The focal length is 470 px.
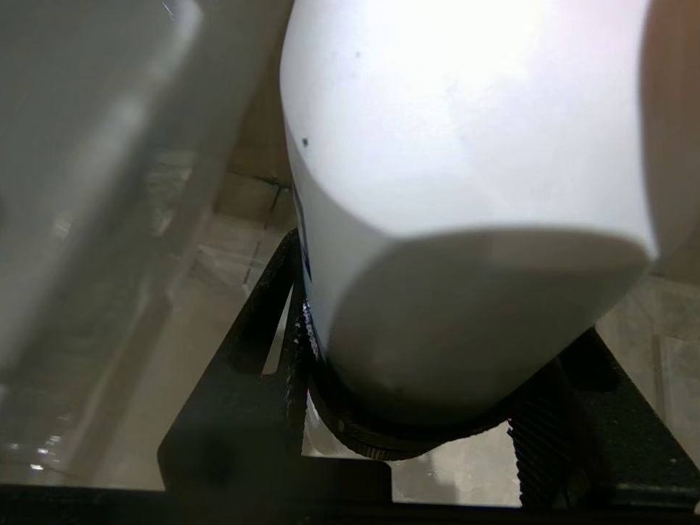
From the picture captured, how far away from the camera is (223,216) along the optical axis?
1.982 ft

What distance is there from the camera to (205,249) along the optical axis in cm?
58.3

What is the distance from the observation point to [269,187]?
62.8 cm

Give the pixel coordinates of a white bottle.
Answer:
(468, 183)

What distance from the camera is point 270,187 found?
2.061 feet

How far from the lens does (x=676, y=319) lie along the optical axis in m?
0.557

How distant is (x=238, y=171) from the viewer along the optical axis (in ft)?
2.058
